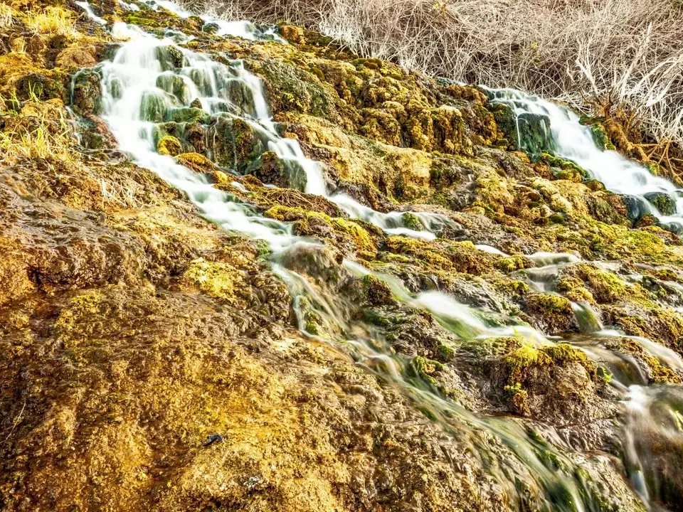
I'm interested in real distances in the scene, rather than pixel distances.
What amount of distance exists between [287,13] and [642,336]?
13.3 metres

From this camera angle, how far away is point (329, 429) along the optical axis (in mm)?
1976

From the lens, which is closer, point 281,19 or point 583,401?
point 583,401

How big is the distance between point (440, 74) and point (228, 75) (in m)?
6.47

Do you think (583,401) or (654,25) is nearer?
(583,401)

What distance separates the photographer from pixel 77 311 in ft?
7.56

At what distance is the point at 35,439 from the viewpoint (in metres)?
1.63

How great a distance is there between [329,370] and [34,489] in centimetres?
129

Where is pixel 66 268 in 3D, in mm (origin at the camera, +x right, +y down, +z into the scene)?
(-1419, 64, 2555)

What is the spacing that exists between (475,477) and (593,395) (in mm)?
1527

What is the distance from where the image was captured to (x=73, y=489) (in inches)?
60.3

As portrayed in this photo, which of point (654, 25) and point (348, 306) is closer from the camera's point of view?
point (348, 306)

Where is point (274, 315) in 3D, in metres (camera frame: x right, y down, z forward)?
(-0.41, 0.36, 2.96)

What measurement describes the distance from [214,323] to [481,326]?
2093mm

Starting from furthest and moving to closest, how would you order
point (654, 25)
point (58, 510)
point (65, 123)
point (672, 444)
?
point (654, 25), point (65, 123), point (672, 444), point (58, 510)

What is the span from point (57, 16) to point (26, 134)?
226 inches

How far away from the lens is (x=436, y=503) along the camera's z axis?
177 centimetres

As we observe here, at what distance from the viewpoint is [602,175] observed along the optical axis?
32.5ft

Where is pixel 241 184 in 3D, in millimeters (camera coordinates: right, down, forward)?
(-1186, -851, 5808)

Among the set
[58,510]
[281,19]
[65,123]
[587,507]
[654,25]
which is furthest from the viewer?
[281,19]

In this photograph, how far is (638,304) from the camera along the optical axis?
4.50 meters

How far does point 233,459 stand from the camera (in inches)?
66.8

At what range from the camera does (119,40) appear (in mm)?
8979
